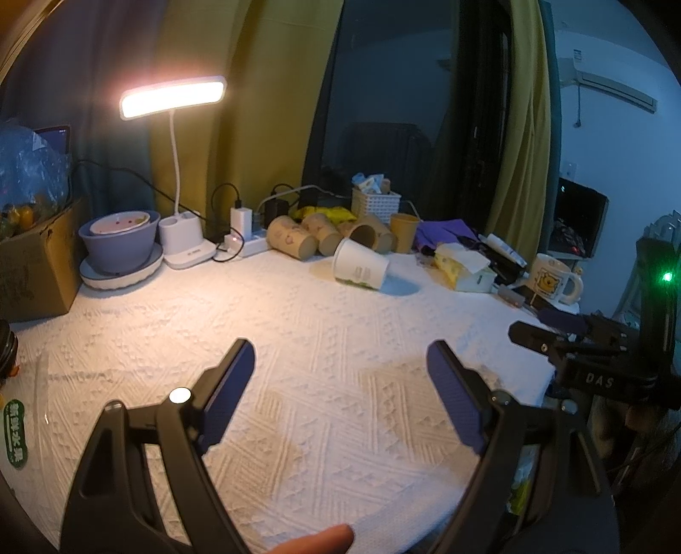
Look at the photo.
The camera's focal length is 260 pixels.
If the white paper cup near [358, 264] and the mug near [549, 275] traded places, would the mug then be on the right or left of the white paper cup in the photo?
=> Left
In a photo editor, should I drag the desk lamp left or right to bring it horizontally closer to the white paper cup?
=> Right
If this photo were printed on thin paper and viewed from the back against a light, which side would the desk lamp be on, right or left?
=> Right
